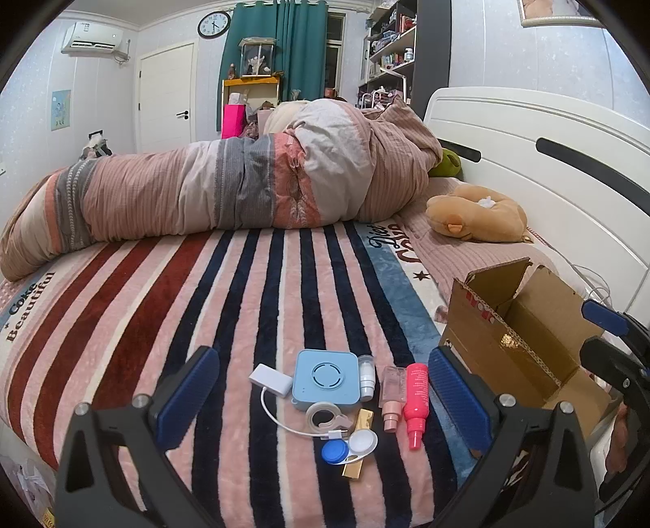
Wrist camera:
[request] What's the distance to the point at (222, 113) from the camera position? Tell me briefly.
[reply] Looks like 212.3 cm.
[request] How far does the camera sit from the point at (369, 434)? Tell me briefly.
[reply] Close to 21.3 cm.
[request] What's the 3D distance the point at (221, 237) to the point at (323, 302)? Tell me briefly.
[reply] 35.0 cm or so.
